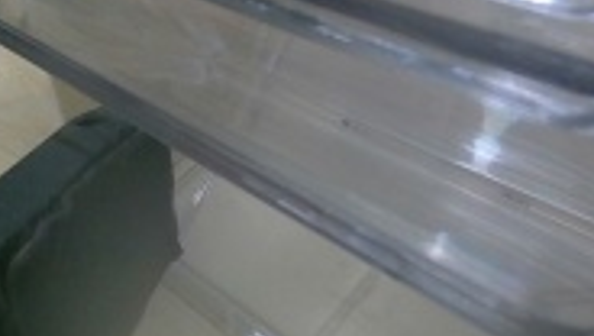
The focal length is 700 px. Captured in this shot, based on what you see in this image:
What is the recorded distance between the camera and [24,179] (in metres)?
0.078

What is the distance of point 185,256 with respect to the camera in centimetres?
32.0

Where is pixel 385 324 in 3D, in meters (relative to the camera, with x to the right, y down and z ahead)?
(0.034, 0.057, 0.266)

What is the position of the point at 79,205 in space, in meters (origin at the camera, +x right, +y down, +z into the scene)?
(-0.022, 0.003, 0.076)

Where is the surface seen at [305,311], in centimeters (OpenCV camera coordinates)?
(0.4, 5.4, 28.2)

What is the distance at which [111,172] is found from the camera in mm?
81

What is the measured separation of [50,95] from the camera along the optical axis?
449mm

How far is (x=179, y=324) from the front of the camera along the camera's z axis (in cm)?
29.9

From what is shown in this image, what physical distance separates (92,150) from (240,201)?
0.249 m

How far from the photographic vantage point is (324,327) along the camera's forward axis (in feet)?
0.899

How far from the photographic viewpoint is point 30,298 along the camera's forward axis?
0.232 ft

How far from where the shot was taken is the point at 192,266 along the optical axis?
315mm

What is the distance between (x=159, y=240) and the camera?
0.093m
